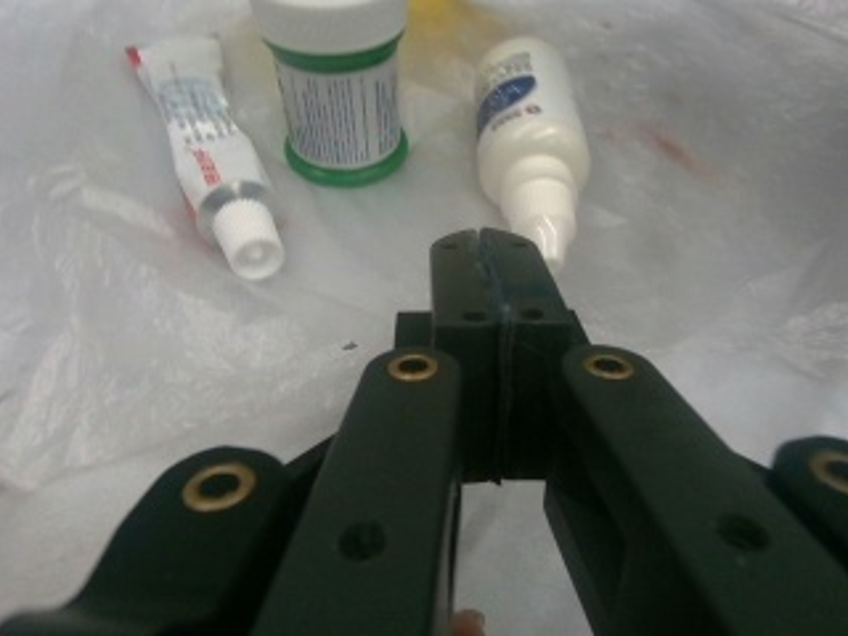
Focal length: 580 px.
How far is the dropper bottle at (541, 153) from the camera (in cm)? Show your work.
Real size ≈ 3.2 cm
Endpoints: (478, 153), (589, 153)
Size in pixels = 589 - 478 = 111 px
Depth = focal length * real size / size in pixels = 580 * 3.2 / 111 = 16.7 cm
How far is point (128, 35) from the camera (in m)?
0.219
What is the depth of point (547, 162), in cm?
15.9
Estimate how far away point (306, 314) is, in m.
0.147
